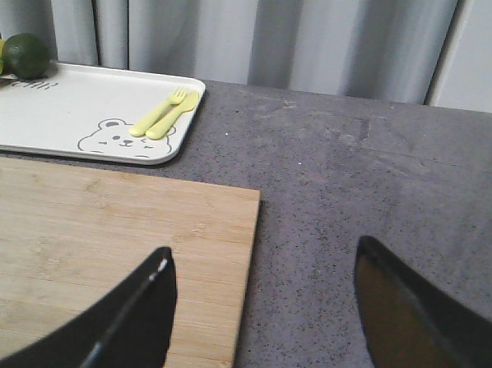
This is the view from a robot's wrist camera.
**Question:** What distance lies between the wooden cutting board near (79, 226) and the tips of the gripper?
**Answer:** Approximately 30.9cm.

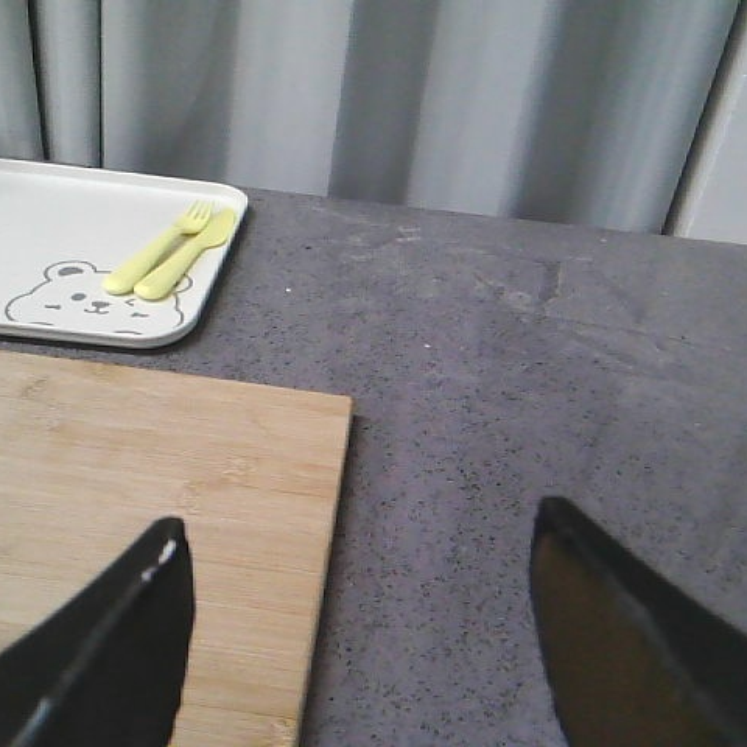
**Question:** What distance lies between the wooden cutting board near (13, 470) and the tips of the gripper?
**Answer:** Approximately 30.2cm.

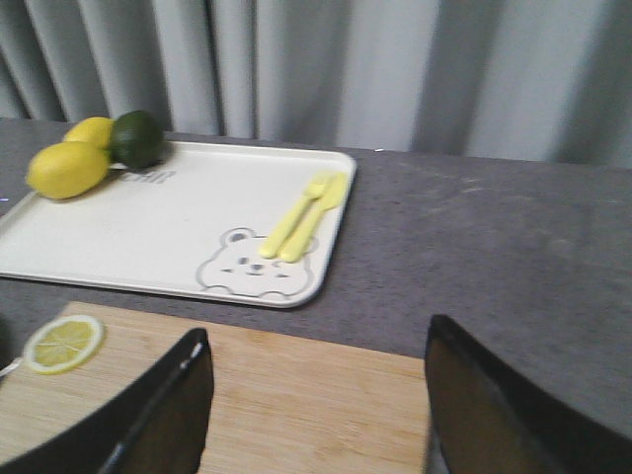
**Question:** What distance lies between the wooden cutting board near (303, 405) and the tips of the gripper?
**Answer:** Approximately 26.0cm.

